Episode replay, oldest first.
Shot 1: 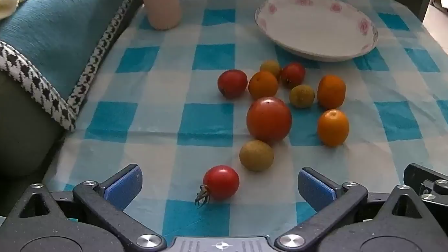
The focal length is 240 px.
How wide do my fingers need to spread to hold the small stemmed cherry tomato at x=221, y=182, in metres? Roughly 0.032 m.
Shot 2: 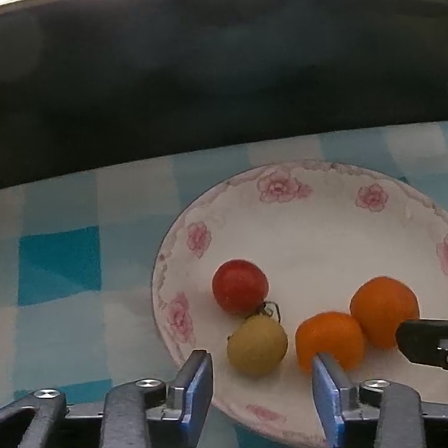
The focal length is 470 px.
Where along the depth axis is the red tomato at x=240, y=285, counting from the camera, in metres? Roughly 0.231 m.
